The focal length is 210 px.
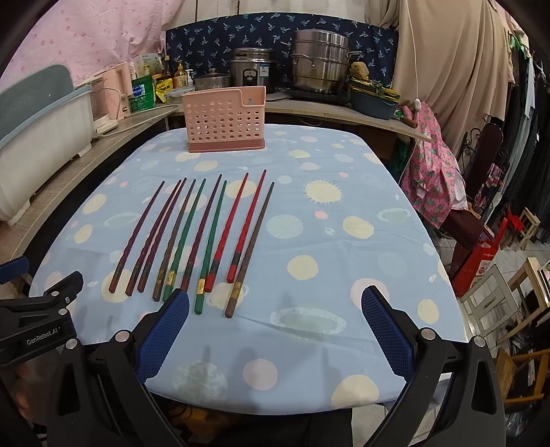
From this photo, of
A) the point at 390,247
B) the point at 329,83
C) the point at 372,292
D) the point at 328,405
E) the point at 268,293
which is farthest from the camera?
the point at 329,83

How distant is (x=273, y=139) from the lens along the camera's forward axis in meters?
0.52

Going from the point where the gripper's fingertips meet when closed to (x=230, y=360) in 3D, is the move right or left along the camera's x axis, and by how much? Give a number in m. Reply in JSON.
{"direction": "left", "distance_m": 0.043}

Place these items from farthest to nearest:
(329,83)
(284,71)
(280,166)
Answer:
(284,71) > (329,83) > (280,166)

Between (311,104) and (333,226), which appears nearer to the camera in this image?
(333,226)

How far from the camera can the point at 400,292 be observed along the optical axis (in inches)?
8.44

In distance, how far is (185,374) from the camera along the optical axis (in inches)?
5.77

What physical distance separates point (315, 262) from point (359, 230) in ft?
0.29

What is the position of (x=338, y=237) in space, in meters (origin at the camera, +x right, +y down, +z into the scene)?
(0.082, 0.009, 0.275)

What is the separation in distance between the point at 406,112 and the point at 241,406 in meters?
1.38

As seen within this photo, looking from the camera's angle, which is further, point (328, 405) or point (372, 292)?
point (328, 405)

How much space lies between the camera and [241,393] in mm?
141

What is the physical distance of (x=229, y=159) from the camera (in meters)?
0.43

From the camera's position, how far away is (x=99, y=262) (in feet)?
0.74

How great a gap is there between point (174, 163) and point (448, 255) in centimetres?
171.7

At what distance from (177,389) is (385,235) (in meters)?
0.32

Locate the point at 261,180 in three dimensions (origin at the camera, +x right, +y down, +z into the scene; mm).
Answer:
(-26, -88, 364)

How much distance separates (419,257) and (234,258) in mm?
251

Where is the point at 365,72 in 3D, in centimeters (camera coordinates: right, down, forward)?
(45.1, -80.7, 78.7)

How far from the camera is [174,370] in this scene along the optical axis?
148mm

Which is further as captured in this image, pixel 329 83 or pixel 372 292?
pixel 329 83

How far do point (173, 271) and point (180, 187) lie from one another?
0.18 metres

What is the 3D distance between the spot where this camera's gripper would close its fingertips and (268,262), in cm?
11.7

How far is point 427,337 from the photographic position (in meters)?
0.06

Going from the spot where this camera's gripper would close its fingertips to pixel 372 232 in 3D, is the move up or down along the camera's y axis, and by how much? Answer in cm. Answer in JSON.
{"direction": "up", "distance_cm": 3.5}

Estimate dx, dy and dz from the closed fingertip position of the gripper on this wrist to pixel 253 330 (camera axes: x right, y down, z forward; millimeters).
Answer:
(-23, 58, 57)

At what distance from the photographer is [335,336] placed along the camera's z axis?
0.596ft
